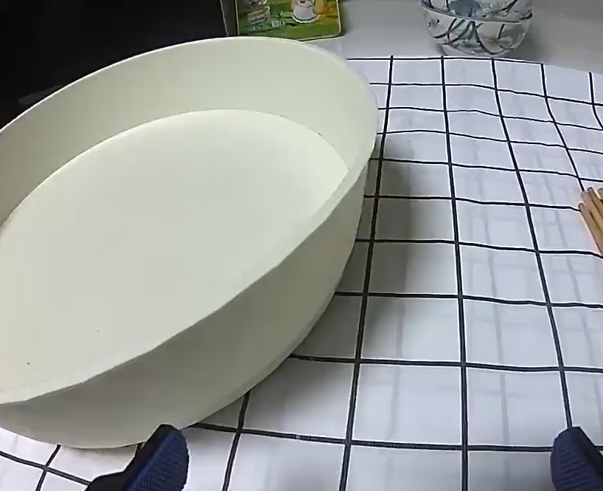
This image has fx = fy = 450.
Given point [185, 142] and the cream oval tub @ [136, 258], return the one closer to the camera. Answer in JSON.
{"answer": "cream oval tub @ [136, 258]"}
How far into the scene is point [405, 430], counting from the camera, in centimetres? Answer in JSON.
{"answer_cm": 16.7}
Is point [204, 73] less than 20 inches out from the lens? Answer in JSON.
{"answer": true}
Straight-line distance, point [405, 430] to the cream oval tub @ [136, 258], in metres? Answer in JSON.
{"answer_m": 0.161}
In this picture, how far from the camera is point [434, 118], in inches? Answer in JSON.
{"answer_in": 13.3}
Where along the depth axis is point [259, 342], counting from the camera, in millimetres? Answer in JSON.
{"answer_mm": 154}
